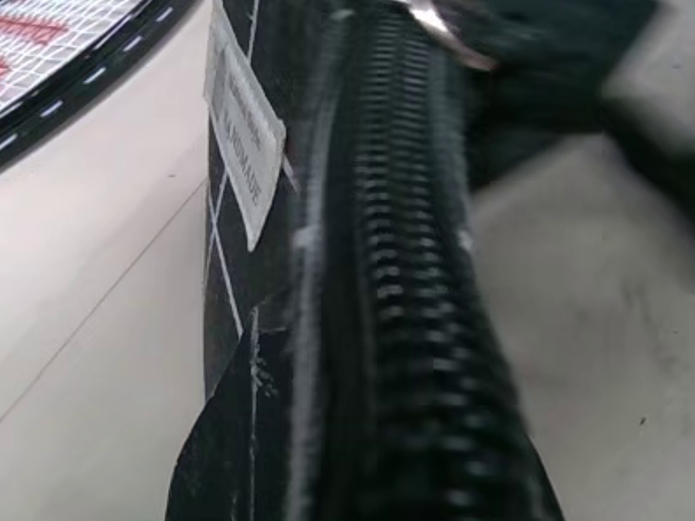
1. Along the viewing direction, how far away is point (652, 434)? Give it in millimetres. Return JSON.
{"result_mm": 147}
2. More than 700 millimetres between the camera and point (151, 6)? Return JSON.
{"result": false}
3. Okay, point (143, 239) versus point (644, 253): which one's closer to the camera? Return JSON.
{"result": "point (644, 253)"}
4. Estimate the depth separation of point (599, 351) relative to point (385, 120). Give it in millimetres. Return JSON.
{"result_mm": 94}
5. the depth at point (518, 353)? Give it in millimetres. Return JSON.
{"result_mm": 168}
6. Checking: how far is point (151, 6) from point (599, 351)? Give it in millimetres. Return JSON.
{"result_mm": 291}
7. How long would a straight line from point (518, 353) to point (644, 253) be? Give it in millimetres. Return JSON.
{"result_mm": 41}
